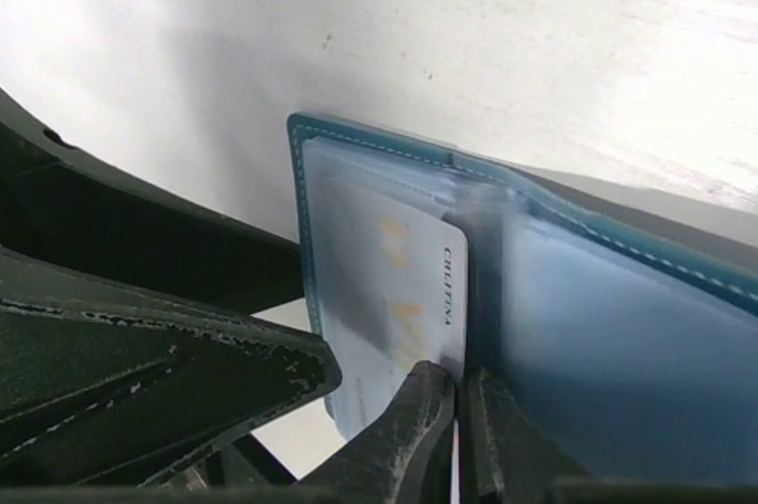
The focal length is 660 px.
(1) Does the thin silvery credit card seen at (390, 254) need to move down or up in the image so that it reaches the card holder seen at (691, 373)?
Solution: Down
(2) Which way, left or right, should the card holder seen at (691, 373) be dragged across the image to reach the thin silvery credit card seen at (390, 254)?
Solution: Left
